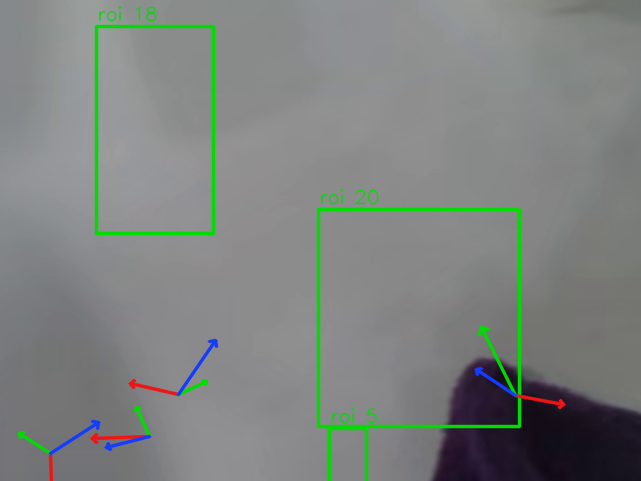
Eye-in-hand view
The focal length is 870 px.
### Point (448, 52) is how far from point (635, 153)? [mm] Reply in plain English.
From point (635, 153) to point (448, 52) it is 57 mm.

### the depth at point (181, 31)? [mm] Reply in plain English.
The scene depth at point (181, 31) is 260 mm.

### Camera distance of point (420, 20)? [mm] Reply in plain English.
The depth of point (420, 20) is 247 mm.

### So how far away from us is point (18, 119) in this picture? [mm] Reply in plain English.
Measured from the camera, point (18, 119) is 265 mm away.

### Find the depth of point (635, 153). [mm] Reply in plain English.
As far as I can tell, point (635, 153) is 227 mm from the camera.

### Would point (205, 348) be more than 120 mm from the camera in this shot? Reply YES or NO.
YES

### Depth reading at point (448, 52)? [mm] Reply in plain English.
Point (448, 52) has a depth from the camera of 243 mm.

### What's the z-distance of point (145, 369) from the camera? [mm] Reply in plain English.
Point (145, 369) lies at roughly 237 mm from the camera.

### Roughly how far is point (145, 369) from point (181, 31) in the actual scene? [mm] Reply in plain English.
A straight line from point (145, 369) to point (181, 31) would be 100 mm long.

